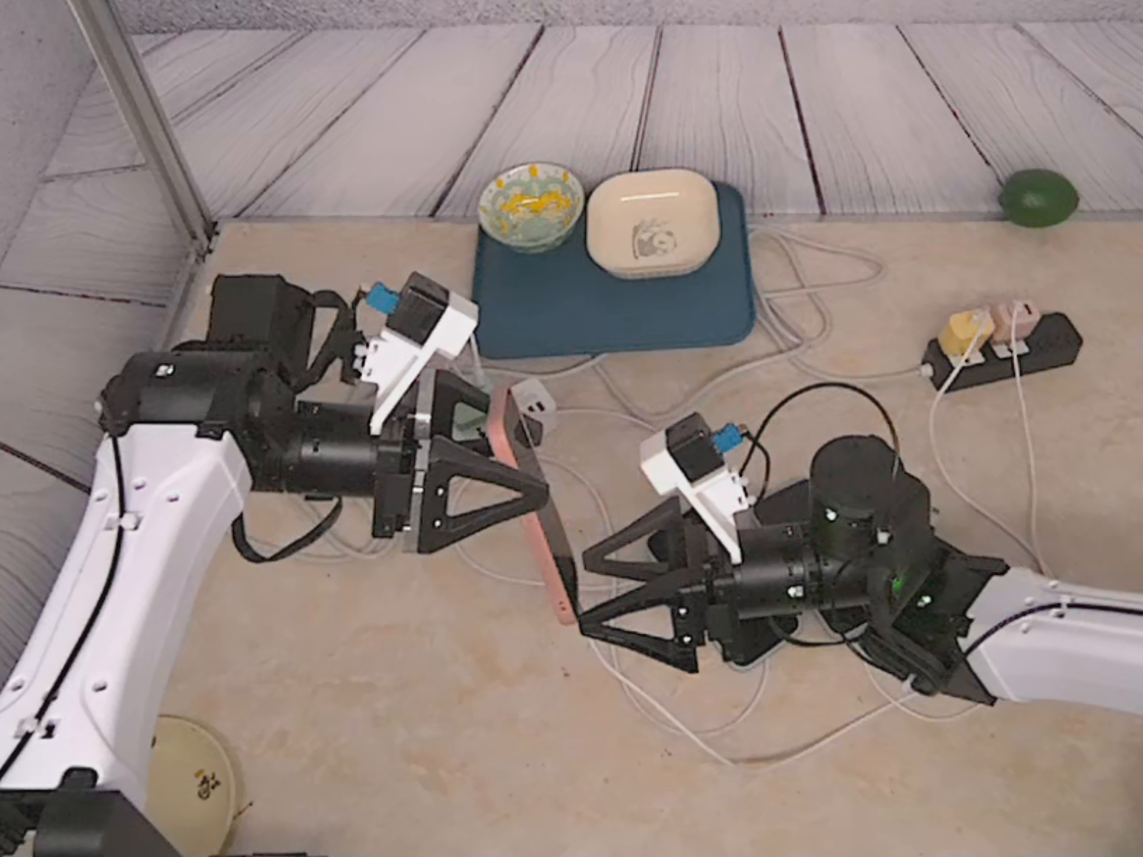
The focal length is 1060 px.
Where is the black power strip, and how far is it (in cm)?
(1053, 340), 109.0 cm
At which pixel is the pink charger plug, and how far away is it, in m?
(1020, 317), 1.049 m
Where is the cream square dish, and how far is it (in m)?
(638, 225), 1.193 m
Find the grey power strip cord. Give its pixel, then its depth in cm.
(870, 270), 118.7 cm
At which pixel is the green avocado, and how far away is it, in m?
(1030, 198), 1.210 m
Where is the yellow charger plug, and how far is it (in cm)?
(962, 334), 104.8 cm
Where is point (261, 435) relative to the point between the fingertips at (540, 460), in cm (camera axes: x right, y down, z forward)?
-13.9, -2.9, -10.5
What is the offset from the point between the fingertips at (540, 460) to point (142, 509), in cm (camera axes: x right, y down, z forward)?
-16.9, -0.4, -17.4
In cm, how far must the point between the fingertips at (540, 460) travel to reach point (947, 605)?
26.3
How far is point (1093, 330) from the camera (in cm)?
112.0
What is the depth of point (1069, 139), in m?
1.192
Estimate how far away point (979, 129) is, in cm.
118.3
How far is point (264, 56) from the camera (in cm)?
110.7
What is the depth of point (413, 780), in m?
0.839
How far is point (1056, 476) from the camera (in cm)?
100.9
